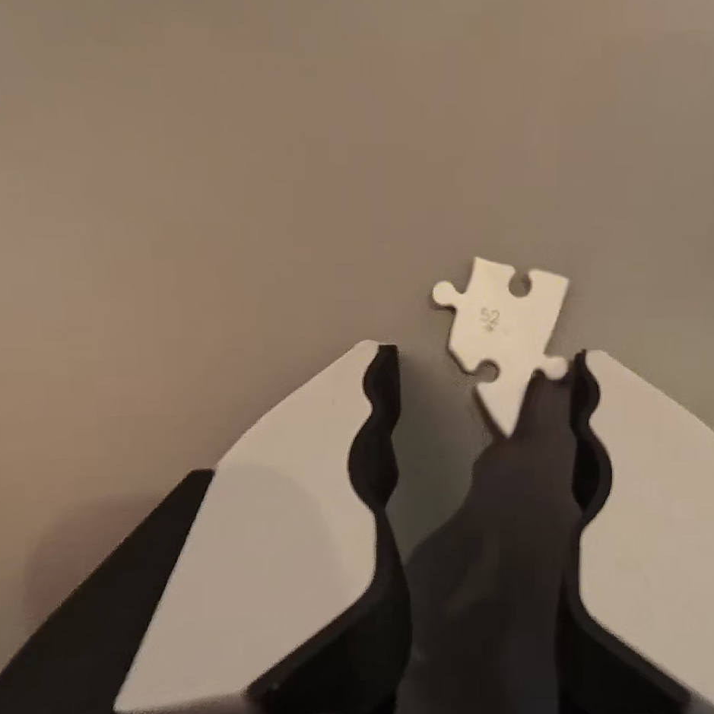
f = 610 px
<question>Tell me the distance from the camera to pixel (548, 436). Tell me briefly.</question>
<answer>The scene depth at pixel (548, 436) is 14 centimetres.</answer>
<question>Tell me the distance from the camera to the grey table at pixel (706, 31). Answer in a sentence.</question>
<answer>The scene depth at the grey table at pixel (706, 31) is 15 centimetres.</answer>
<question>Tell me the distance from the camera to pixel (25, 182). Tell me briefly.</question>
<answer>The scene depth at pixel (25, 182) is 17 centimetres.</answer>
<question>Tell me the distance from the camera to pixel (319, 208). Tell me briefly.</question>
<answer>The scene depth at pixel (319, 208) is 16 centimetres.</answer>
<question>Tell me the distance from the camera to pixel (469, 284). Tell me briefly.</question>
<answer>The scene depth at pixel (469, 284) is 15 centimetres.</answer>
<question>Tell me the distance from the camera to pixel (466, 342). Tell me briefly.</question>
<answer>The scene depth at pixel (466, 342) is 14 centimetres.</answer>
